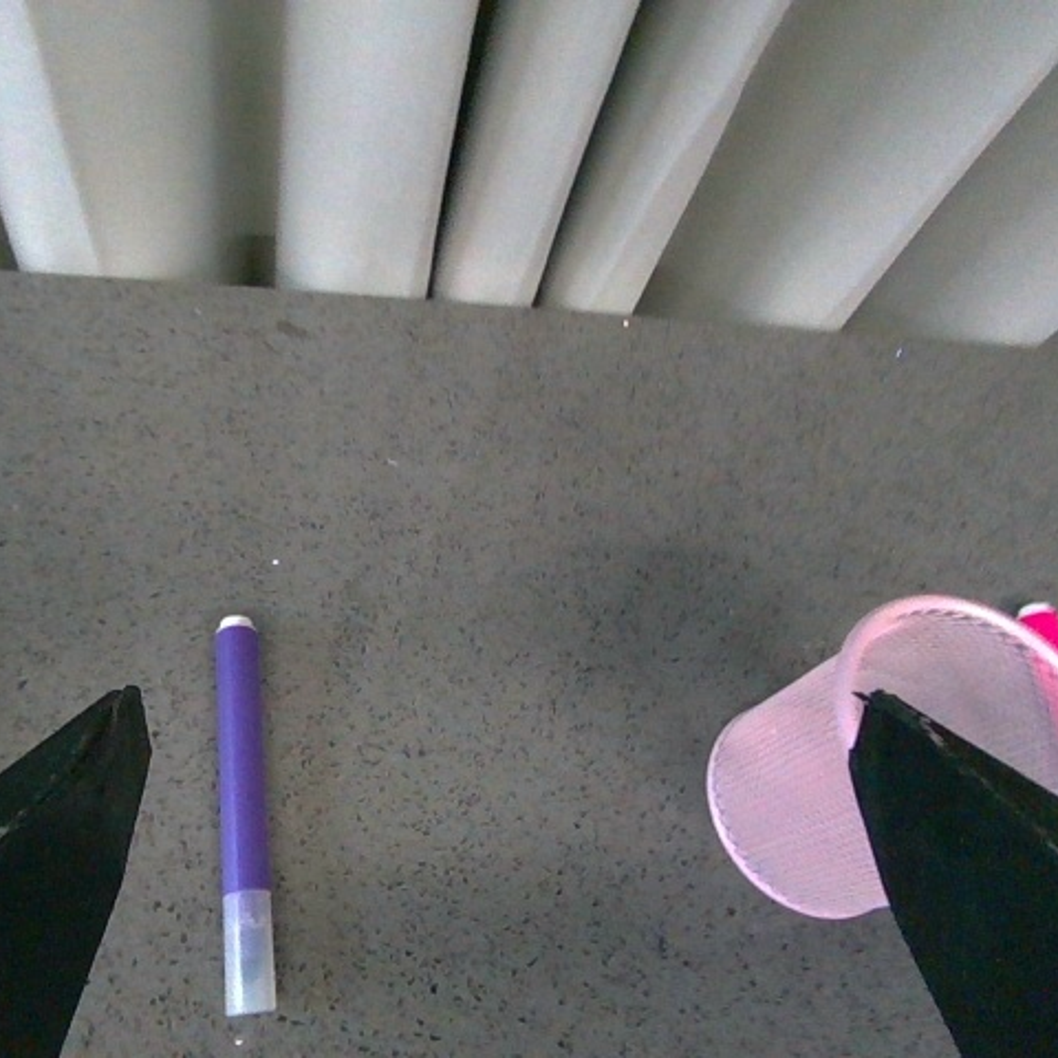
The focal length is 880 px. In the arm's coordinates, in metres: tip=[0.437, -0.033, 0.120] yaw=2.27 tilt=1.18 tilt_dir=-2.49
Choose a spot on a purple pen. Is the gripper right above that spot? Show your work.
Purple pen: pixel (241, 796)
Spot straight below the gripper: (340, 1025)
Error right in the image: about -0.038 m
Error up in the image: about 0.065 m
Image right, in the arm's axes = (cos(yaw), sin(yaw)) = (cos(2.27), sin(2.27)) = (-0.644, 0.765)
Image up, in the arm's axes = (-sin(yaw), cos(yaw)) = (-0.765, -0.644)
Move = error right * image right + error up * image up = -0.038 * (-0.644, 0.765) + 0.065 * (-0.765, -0.644) = (-0.025, -0.071) m
Target = tip + move = (0.437, -0.033) + (-0.025, -0.071) = (0.412, -0.104) m
Distance to move = sqrt((-0.025)^2 + (-0.071)^2) = 0.075 m
Lined up (within 0.02 m)? 0.075 >= 0.02, so no
